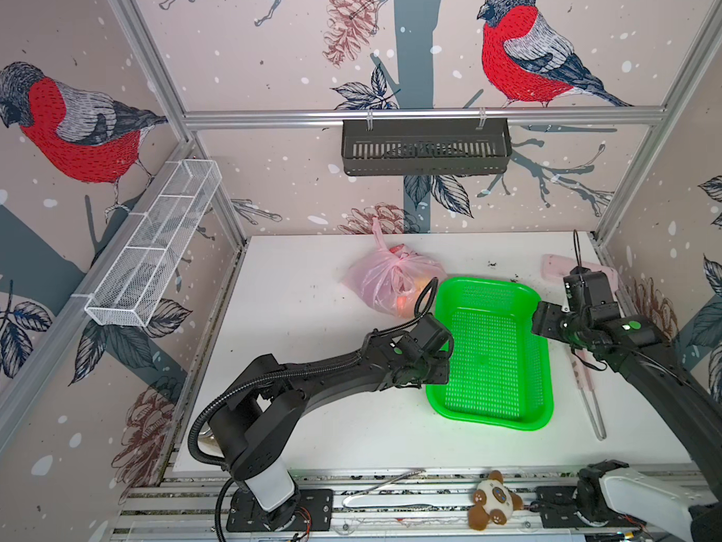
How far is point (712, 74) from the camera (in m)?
0.856
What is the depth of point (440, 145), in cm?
110.5
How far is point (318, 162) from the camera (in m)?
1.089
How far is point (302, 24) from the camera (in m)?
0.834
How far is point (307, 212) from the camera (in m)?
1.227
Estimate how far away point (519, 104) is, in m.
0.968
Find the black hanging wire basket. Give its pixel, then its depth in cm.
(370, 147), 97.4 cm
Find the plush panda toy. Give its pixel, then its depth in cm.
(493, 501), 72.9 cm
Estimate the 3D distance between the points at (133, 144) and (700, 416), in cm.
110.4
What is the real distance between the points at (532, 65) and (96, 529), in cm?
131.0
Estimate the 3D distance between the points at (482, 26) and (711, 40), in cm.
49.2
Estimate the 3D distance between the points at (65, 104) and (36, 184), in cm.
16.0
